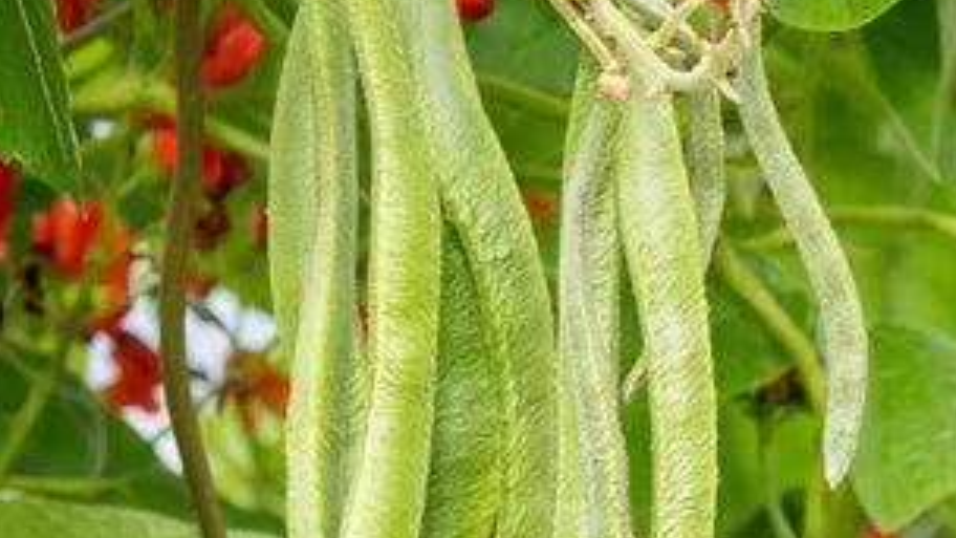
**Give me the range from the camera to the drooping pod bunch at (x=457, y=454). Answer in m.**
0.602 meters

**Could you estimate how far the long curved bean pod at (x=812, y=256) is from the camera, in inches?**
23.4 inches

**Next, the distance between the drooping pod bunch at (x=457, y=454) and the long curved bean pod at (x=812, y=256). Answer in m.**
0.066 meters

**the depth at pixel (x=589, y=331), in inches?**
22.4 inches

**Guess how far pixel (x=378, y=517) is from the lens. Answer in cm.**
57.8 centimeters

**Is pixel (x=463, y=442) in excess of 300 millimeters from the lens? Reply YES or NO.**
YES

